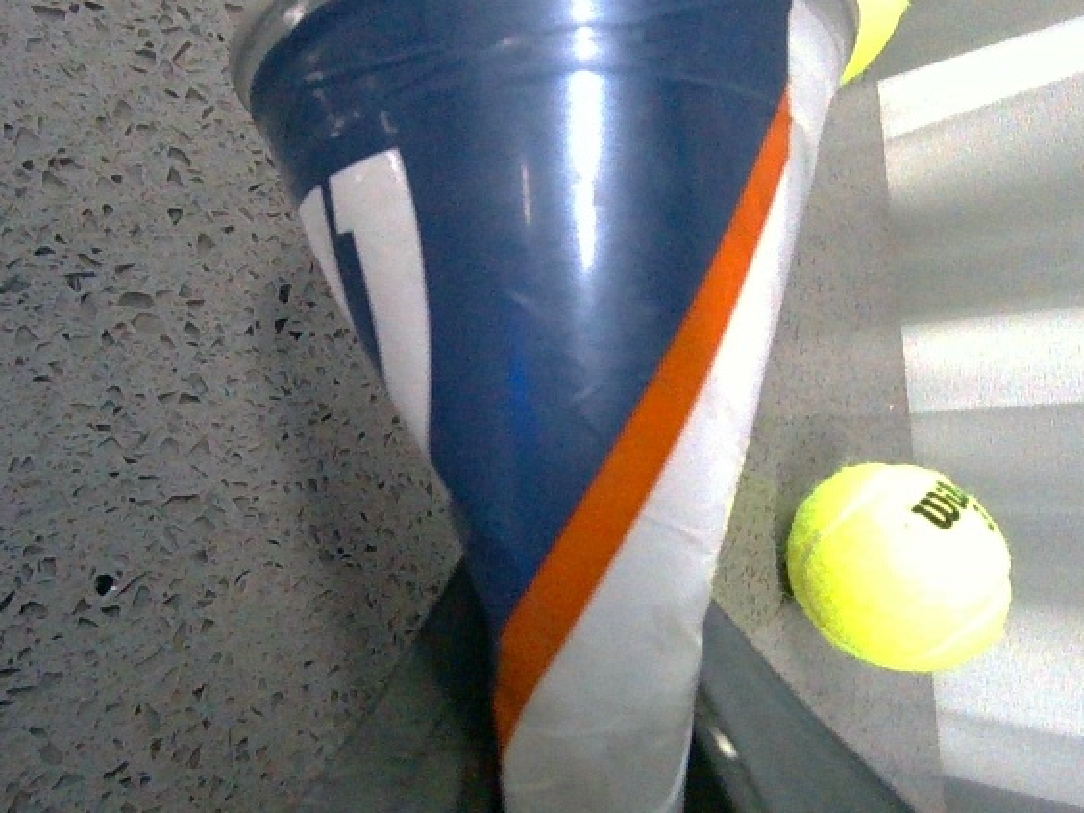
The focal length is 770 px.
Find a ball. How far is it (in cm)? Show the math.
Position in the image: (896, 554)
Endpoints: (898, 466), (898, 669)
Apparent size = 669 − 466 = 203 px
Physical size ≈ 6.5 cm
Depth = focal length × physical size ÷ apparent size = 770 × 6.5 ÷ 203 = 24.7 cm
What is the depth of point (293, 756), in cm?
12.4
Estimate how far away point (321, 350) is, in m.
0.137
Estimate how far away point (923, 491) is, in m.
0.248
